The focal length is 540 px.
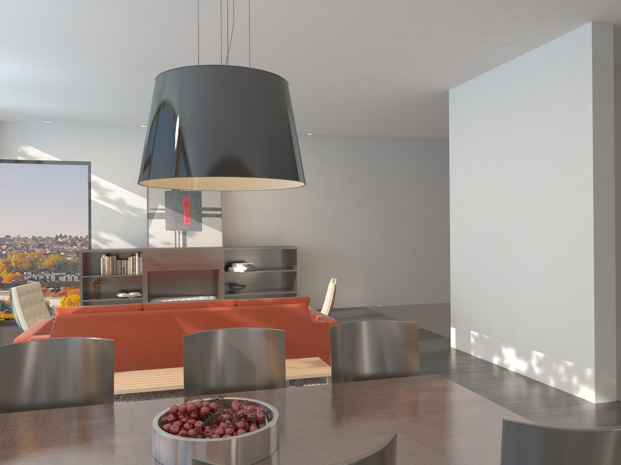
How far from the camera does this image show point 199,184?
2088 mm

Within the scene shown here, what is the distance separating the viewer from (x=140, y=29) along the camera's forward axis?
4545mm

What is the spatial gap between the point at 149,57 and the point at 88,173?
410 cm

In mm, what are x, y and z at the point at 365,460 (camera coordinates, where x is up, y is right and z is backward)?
(-489, 115, -1129)

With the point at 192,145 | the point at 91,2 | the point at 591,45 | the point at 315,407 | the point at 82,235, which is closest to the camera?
the point at 192,145

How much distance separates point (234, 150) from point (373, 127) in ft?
25.0

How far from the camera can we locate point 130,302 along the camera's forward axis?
28.6 feet

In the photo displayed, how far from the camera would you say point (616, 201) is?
5784mm

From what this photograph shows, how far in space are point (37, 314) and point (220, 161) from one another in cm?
564

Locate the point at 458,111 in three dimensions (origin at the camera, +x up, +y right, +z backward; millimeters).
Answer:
(1386, 1758, -6376)

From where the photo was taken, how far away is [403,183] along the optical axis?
1023cm

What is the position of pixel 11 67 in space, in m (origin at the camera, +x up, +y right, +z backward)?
(1.66, -3.09, -5.56)

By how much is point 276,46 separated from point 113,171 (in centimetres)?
486

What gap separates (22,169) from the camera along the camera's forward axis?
8497mm

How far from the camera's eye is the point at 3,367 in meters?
2.26

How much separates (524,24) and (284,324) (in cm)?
324

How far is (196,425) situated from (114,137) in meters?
7.89

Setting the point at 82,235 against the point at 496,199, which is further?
the point at 82,235

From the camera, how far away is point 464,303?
627 centimetres

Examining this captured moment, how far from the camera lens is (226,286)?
30.0 feet

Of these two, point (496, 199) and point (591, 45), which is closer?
point (591, 45)

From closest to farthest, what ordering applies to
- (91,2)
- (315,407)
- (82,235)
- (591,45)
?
(315,407)
(91,2)
(591,45)
(82,235)

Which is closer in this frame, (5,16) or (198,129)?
(198,129)
